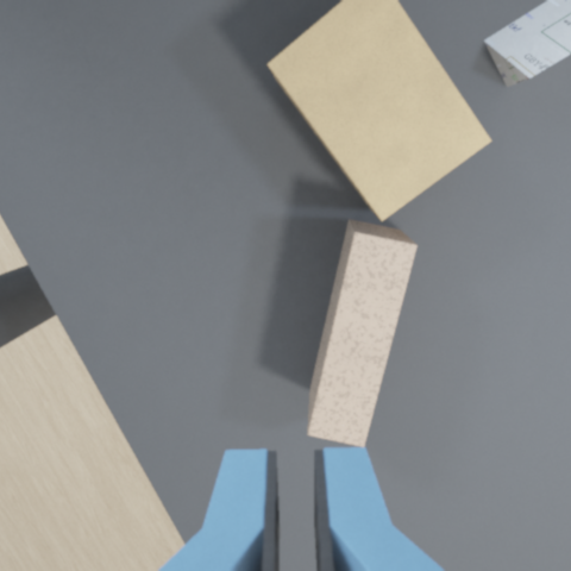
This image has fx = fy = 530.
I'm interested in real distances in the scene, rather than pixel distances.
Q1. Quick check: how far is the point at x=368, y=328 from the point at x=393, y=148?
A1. roughly 0.14 m

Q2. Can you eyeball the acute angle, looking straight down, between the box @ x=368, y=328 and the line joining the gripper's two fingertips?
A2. roughly 77°

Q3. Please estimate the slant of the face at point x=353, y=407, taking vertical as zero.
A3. roughly 90°

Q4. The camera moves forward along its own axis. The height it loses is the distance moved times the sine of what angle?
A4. roughly 76°

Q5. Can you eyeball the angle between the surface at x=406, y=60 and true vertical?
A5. roughly 90°

